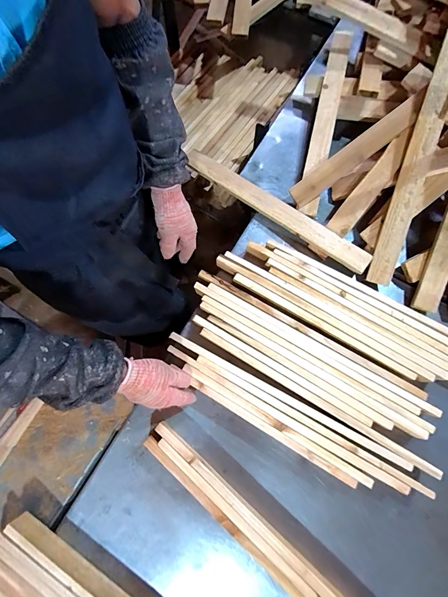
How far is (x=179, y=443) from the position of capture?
1.736ft

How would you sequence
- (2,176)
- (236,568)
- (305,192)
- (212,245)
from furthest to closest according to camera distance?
(212,245), (305,192), (236,568), (2,176)

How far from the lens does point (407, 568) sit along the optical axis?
539mm

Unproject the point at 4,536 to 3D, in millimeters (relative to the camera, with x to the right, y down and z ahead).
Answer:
(-360, 392, 489)

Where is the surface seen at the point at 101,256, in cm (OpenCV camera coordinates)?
(-20.6, -7.0, 49.5)

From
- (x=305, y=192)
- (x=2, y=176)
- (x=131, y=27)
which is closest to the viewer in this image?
(x=2, y=176)

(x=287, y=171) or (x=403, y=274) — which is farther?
(x=287, y=171)

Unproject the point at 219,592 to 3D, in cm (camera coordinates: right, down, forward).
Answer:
(-0.8, 50.7, 51.4)

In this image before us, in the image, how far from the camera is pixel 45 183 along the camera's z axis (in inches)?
10.40

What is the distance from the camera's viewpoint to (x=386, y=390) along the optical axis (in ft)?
1.81

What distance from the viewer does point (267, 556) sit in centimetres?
48.5

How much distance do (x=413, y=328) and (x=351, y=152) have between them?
39.8cm

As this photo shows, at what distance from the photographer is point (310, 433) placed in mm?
534

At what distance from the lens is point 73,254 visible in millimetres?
441

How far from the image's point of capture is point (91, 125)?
0.29m

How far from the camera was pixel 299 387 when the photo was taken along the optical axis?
21.92 inches

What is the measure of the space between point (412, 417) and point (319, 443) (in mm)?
181

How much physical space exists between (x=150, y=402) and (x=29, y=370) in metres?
0.19

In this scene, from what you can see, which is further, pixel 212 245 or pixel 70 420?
pixel 212 245

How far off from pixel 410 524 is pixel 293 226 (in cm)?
62.3

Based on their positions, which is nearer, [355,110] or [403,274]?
[403,274]

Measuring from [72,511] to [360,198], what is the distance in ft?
2.77

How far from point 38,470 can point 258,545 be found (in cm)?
42.7
